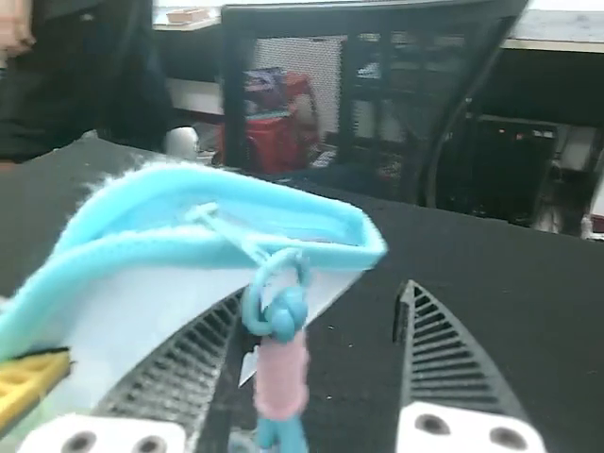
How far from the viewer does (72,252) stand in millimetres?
112

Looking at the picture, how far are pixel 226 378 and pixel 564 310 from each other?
311 millimetres

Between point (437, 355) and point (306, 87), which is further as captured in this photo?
point (306, 87)

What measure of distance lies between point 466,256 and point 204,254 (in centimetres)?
30.6

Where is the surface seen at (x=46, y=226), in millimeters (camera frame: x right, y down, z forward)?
(-266, 4, 460)

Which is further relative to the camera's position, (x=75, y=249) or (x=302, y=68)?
(x=302, y=68)

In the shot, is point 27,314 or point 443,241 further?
point 443,241

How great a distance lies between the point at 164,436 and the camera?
2.89 inches

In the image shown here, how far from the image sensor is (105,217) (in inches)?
4.46

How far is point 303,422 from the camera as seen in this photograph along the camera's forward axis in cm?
26.7

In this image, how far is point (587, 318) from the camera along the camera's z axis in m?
0.313

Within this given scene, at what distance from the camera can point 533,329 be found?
309mm

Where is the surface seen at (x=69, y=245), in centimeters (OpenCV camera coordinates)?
(-5.9, 0.6, 11.3)

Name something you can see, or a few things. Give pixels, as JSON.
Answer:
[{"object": "zipper pull cord", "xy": [281, 362]}]

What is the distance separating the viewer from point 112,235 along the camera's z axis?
0.114 m

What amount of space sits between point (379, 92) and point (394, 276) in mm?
364

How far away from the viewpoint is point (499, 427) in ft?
0.238

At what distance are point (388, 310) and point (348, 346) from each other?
0.151ft
